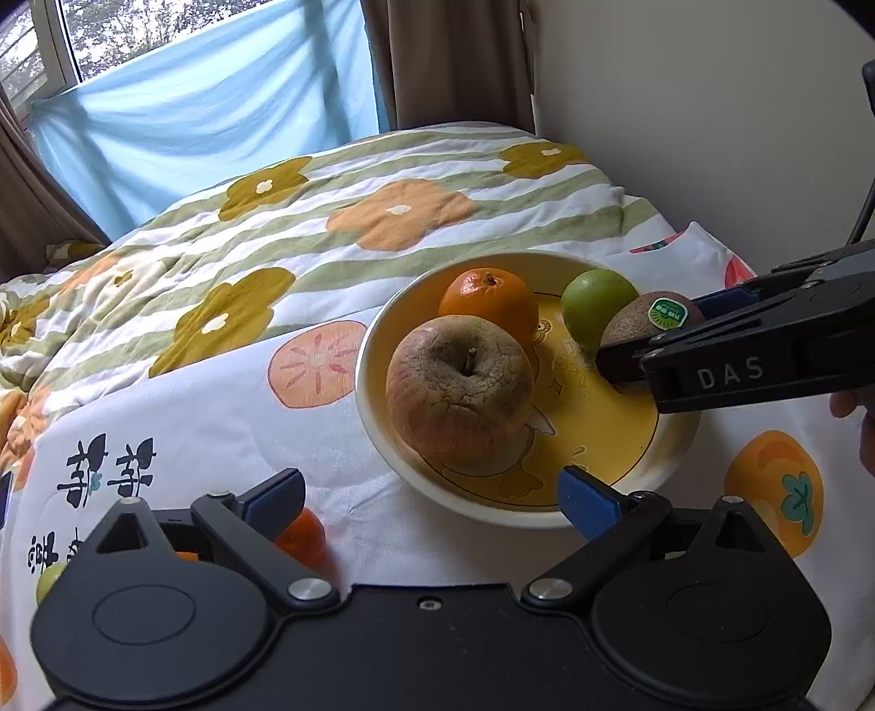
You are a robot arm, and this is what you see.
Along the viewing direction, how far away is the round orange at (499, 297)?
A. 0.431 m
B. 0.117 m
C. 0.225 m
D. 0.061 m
C
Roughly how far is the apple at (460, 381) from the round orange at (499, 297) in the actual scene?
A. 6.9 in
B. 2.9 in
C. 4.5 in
B
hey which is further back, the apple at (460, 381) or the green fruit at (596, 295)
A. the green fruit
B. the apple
A
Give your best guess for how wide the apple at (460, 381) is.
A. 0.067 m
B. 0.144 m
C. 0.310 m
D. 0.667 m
A
